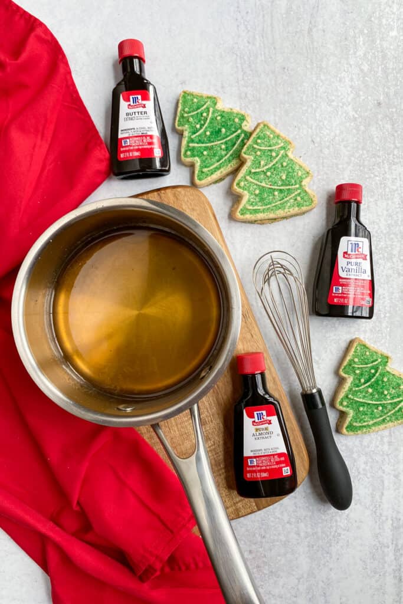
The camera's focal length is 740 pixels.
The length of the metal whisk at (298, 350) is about 22.6 cm.
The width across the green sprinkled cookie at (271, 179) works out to 6.7 cm.
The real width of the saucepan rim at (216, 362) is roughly 15.8 cm.
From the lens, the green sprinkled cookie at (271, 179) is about 62.8 cm away.
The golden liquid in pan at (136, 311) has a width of 13.1 cm.
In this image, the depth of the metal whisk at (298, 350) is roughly 63.0 cm.
